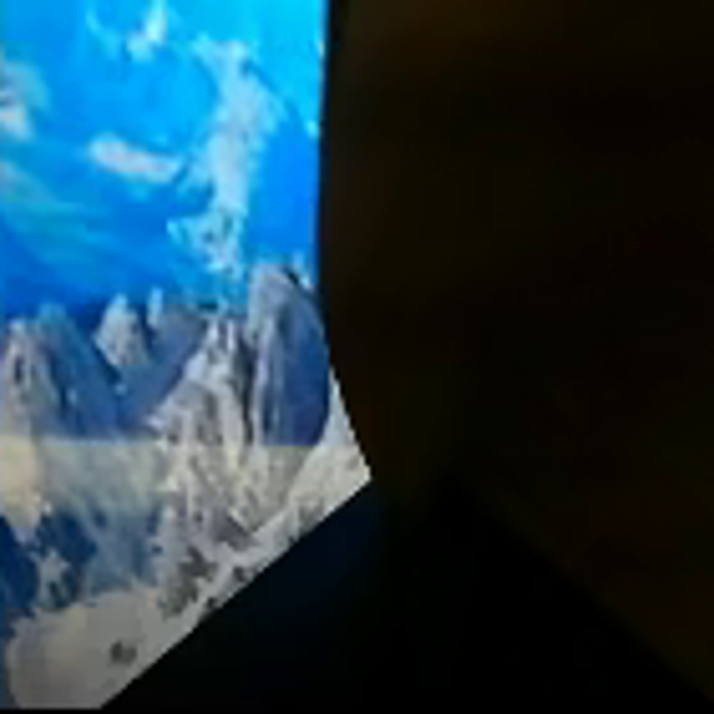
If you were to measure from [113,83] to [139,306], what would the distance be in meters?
0.05

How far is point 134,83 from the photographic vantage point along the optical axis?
0.24m

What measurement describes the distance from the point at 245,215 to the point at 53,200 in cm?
4.2

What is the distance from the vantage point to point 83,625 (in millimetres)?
282

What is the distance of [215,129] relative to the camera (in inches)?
9.51

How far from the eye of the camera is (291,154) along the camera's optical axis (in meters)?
0.24

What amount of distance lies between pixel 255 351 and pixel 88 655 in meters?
0.09

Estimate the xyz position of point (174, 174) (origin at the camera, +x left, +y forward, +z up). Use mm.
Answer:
(37, 247, 37)

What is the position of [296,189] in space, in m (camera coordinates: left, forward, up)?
(0.012, 0.241, 0.033)

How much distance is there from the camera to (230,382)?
0.26 metres

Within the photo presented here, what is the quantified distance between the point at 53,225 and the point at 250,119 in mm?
50

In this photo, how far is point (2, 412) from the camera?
0.27 metres

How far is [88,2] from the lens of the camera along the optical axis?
239 mm

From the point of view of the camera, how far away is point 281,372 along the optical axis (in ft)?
0.83

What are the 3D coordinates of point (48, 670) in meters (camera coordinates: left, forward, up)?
(0.072, 0.289, -0.074)

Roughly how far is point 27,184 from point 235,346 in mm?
55

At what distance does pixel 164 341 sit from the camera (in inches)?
10.15

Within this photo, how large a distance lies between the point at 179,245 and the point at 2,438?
6.3 centimetres
